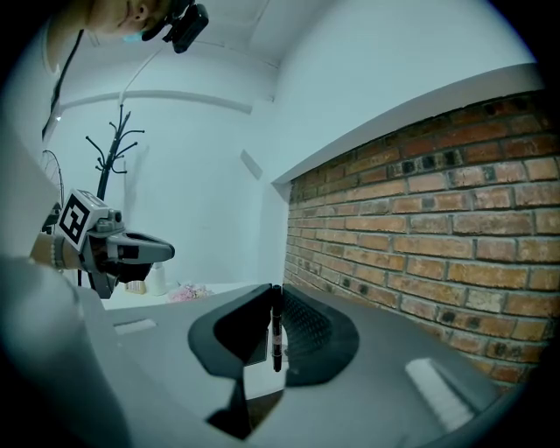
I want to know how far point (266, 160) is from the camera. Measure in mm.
851
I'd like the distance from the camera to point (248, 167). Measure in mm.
918
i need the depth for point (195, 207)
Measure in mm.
784
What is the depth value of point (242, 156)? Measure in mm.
860
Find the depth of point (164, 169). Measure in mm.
684
